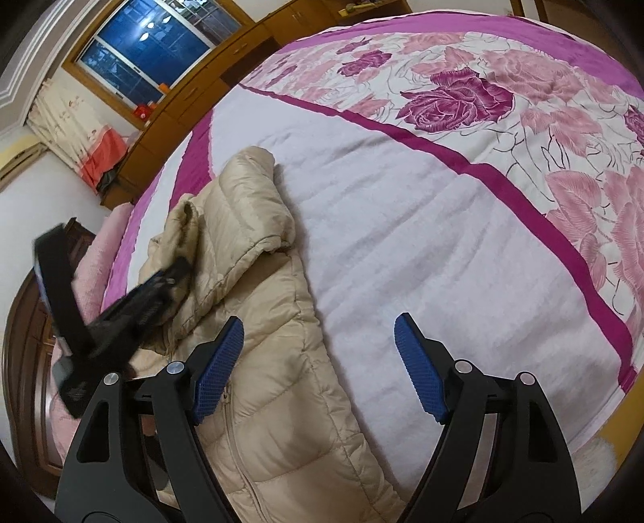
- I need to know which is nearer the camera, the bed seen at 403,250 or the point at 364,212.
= bed seen at 403,250
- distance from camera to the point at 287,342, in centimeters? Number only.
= 14.7
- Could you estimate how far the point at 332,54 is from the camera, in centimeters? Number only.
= 41.7
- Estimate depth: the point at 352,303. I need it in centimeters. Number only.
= 15.7
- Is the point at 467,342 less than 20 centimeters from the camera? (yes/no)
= Yes
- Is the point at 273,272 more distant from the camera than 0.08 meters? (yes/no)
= Yes
